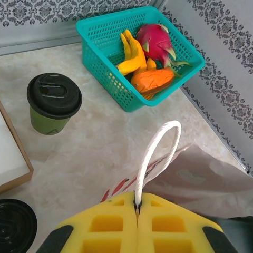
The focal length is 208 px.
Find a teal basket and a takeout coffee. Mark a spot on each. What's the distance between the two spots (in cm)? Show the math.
Teal basket: pixel (114, 85), depth ≈ 50.4 cm
Takeout coffee: pixel (53, 102), depth ≈ 32.7 cm
Difference across the image ≈ 10.1 cm
Depth difference = 50.4 - 32.7 = 17.7 cm
Total distance = sqrt(difference across the image^2 + depth difference^2) = sqrt(10.1^2 + 17.7^2) = 20.4 cm
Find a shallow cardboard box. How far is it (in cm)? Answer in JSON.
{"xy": [21, 164], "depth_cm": 34.8}
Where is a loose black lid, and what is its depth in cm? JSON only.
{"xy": [2, 227], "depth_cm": 30.5}
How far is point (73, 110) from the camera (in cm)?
35.2
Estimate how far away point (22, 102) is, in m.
0.43
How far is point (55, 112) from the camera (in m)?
0.33
